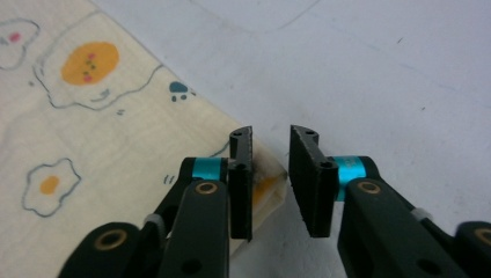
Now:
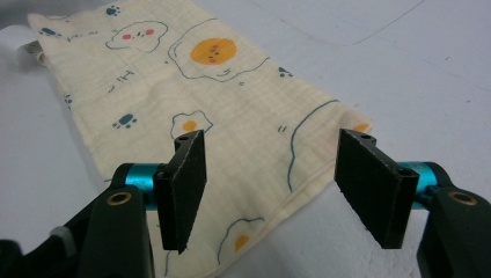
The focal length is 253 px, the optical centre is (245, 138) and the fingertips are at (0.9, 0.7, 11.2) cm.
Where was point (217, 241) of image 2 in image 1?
out of view
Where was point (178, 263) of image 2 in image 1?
out of view
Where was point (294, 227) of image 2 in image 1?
out of view
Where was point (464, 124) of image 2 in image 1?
[416, 146]
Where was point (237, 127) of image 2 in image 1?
[112, 182]
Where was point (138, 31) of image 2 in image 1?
[1, 37]
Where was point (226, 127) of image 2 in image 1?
[97, 183]
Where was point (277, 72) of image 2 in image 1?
[168, 92]
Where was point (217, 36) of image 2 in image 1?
[95, 39]
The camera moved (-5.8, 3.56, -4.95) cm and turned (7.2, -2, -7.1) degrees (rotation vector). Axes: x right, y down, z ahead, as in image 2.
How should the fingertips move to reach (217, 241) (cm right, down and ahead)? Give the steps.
In image 1: out of view, so can't triangulate
Depth ≈ 12.9 cm
Right of the camera = (x - centre x) * depth / focal length = (217 - 245) * 12.9 / 253 = -1.4 cm
Down from the camera = (y - centre y) * depth / focal length = (241 - 138) * 12.9 / 253 = 5.3 cm
From the fingertips = (right, down, depth) - fingertips = (-1.4, 5.3, 12.9) - (0.9, 0.7, 11.2) = (-2.3, 4.6, 1.7) cm
Would closing now pinch that exact spot? no
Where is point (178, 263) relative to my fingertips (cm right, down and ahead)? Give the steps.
In image 1: out of view, so can't triangulate
Depth ≈ 12.6 cm
Right of the camera = (x - centre x) * depth / focal length = (178 - 245) * 12.6 / 253 = -3.3 cm
Down from the camera = (y - centre y) * depth / focal length = (263 - 138) * 12.6 / 253 = 6.2 cm
From the fingertips = (right, down, depth) - fingertips = (-3.3, 6.2, 12.6) - (0.9, 0.7, 11.2) = (-4.2, 5.5, 1.4) cm
Would closing now pinch that exact spot? no
